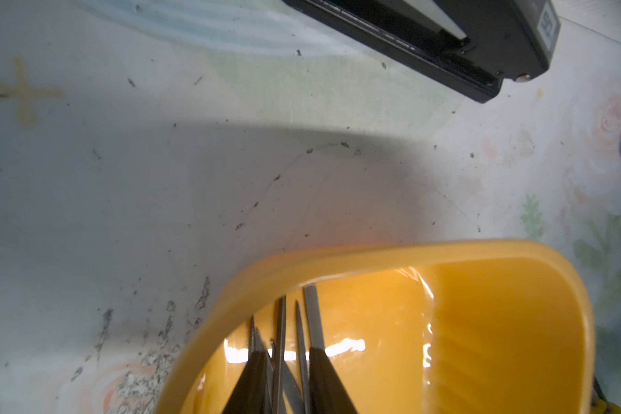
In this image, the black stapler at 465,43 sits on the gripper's right.
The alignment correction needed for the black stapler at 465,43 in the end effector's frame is 9.0 centimetres to the right and 11.0 centimetres up.
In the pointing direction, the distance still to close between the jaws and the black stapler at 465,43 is 8.1 centimetres.
